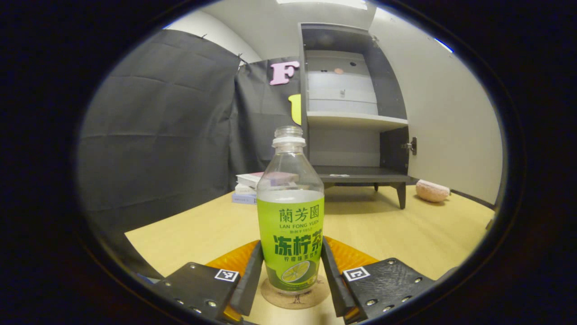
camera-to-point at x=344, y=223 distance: 35.0 cm.
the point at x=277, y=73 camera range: 105.0 cm.
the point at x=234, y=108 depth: 104.1 cm.
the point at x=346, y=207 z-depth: 45.6 cm.
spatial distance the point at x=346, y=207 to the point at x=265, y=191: 44.3 cm.
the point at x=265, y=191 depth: 10.5 cm.
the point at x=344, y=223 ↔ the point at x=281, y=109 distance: 94.3 cm.
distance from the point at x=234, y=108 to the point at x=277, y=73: 52.3 cm.
